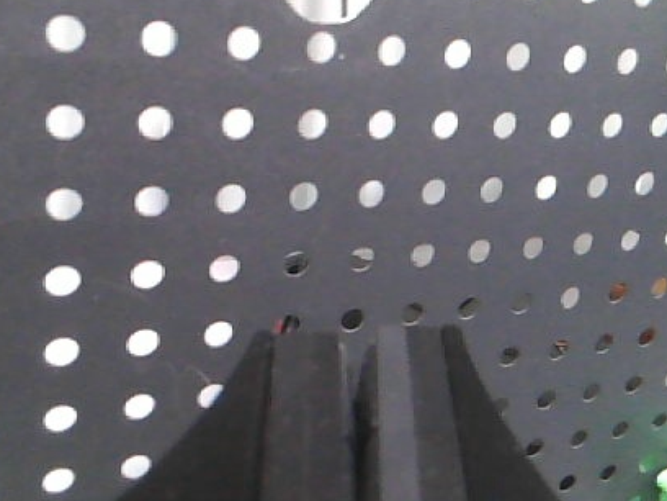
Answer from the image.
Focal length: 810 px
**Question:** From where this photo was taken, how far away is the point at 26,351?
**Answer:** 0.166 m

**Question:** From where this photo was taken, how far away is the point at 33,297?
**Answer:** 0.162 m

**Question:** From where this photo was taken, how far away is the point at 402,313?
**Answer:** 0.198 m

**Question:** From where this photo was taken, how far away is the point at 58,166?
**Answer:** 0.153 m

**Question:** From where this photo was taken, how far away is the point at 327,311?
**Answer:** 0.189 m

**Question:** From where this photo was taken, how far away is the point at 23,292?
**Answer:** 0.161 m

